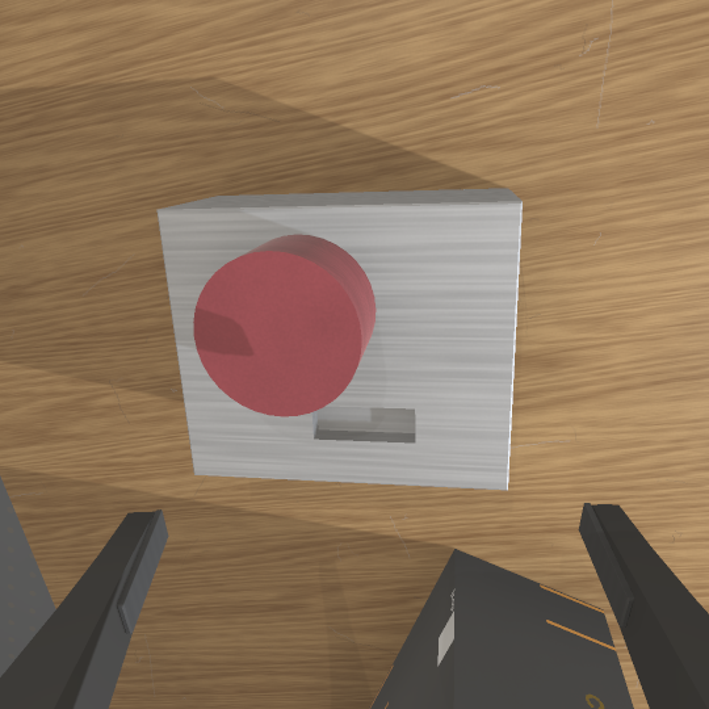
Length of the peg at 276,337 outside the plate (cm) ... 2.7
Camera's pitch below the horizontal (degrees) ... 69
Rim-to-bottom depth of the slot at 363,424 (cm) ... 0.6
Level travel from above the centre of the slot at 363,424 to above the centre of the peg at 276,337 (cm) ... 3.9
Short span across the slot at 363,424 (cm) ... 1.1
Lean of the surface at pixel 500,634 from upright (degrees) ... 0
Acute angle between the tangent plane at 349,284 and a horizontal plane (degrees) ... 90
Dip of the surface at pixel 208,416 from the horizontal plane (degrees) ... 0
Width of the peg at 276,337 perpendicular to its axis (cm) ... 4.2
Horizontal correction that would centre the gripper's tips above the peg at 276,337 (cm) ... 3.7
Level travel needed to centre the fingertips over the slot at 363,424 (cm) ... 1.6
